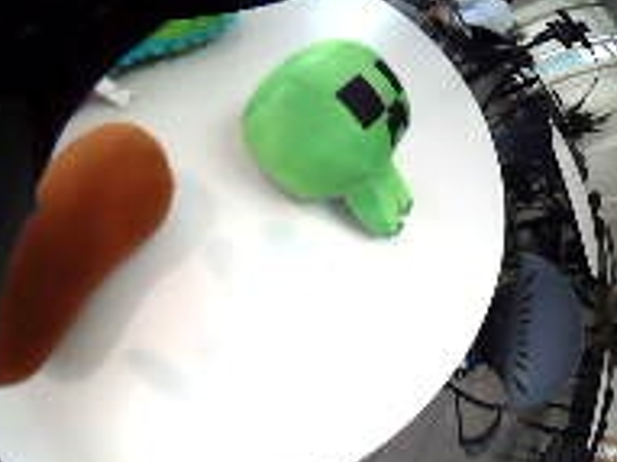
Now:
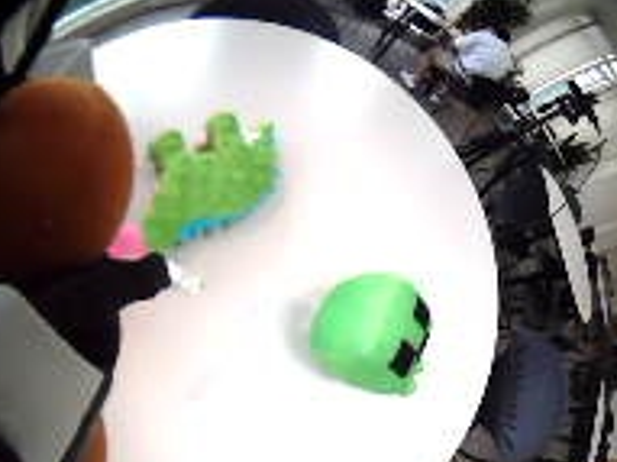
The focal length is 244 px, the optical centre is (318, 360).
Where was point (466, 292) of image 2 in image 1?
[458, 164]
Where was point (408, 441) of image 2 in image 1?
[402, 308]
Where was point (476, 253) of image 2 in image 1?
[466, 137]
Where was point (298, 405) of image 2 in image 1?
[240, 233]
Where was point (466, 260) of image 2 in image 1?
[455, 137]
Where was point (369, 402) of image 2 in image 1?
[343, 244]
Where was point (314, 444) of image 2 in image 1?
[263, 287]
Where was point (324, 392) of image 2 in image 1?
[277, 221]
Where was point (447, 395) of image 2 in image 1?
[448, 264]
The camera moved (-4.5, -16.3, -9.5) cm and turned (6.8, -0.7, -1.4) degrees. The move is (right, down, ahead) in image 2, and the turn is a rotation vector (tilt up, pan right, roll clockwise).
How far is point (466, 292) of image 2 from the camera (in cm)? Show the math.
Same point in image 1: (458, 164)
Lens distortion: too large to triangulate
Depth ≈ 44.8 cm
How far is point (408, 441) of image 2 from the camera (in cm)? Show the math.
Same point in image 1: (402, 308)
Lens distortion: too large to triangulate
Depth ≈ 38.7 cm
